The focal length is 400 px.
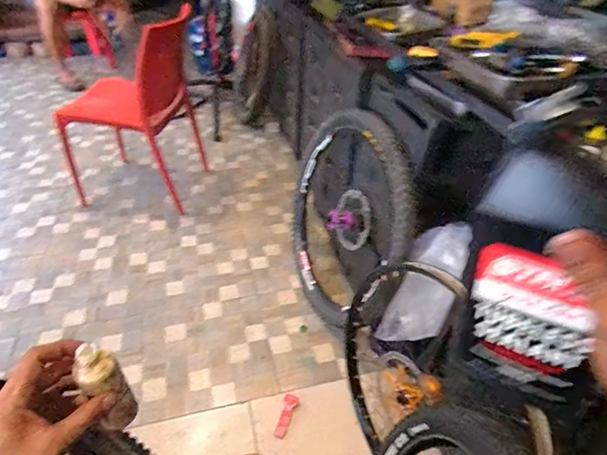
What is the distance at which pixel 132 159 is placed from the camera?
2.301 meters

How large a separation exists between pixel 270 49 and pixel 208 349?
1938 millimetres

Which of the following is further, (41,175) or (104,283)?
(41,175)

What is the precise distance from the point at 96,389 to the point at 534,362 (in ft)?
1.261

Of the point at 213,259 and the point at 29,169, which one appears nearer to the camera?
the point at 213,259

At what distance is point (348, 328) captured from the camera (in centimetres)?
120.5

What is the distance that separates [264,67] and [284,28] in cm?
26.2

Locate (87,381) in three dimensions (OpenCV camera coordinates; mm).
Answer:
(-203, 145, 375)

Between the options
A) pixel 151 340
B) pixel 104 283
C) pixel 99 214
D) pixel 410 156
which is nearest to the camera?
pixel 410 156

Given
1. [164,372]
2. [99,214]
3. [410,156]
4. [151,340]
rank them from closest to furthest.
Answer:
[410,156] < [164,372] < [151,340] < [99,214]

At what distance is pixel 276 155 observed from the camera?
2333 millimetres

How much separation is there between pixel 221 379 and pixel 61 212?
44.62 inches

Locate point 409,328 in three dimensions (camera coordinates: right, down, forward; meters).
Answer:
(0.295, 0.282, 1.113)

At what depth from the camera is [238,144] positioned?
243.8cm

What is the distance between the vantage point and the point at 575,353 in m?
0.291

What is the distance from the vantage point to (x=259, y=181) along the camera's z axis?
2.135 metres

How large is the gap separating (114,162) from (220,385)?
5.169ft

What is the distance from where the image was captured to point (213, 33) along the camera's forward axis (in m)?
2.569

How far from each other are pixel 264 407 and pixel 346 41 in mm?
1187

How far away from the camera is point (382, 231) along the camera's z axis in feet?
3.652

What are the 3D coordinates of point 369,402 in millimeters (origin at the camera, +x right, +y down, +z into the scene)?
(190, 504, 1152)

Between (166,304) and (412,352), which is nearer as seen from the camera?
(412,352)

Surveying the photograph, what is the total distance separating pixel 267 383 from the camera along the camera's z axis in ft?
3.984
